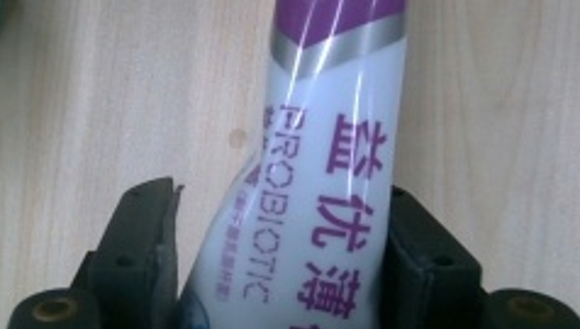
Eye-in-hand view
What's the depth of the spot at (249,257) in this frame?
8.0 cm

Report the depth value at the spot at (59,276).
16.0 cm

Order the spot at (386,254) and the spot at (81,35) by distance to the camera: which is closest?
The spot at (386,254)

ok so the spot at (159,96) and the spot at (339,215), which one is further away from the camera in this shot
The spot at (159,96)

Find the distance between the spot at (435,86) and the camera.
17.8 cm

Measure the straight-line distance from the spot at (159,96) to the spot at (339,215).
11.0 cm

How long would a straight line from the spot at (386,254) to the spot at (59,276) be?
11.8 cm

